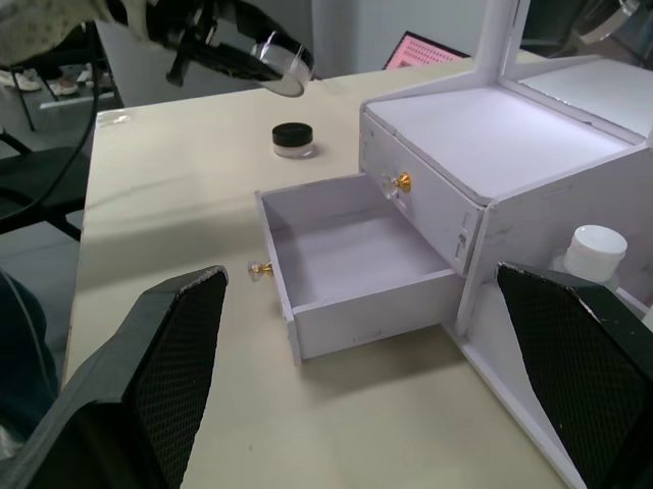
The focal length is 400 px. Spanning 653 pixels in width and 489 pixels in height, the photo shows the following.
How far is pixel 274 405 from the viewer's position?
25.7 cm

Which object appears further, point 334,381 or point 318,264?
point 318,264

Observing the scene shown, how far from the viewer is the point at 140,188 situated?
0.472 m

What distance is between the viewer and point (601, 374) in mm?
66

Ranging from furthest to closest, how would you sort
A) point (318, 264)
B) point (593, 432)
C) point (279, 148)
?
point (279, 148) > point (318, 264) > point (593, 432)

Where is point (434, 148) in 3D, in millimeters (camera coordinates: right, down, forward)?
(70, -63, 268)

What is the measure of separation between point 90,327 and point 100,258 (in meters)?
0.088

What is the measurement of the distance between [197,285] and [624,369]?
0.246 ft

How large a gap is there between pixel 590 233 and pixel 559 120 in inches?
5.43

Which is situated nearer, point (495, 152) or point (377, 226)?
point (495, 152)

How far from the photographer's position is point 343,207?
37.8 centimetres

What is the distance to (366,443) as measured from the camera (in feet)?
0.777

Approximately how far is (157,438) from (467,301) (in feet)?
0.735

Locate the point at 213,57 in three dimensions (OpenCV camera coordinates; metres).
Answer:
(-0.087, -0.138, 0.297)

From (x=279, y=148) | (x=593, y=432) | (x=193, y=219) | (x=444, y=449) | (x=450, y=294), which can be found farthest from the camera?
(x=279, y=148)

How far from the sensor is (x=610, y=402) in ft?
0.210

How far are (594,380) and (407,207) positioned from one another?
0.235 m

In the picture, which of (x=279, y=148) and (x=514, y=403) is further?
(x=279, y=148)

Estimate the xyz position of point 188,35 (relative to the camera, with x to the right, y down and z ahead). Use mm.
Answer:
(-102, -149, 284)

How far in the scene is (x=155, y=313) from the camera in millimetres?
68

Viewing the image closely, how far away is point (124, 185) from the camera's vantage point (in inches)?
18.82

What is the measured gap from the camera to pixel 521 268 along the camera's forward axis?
0.094 meters

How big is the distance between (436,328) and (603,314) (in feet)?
0.784
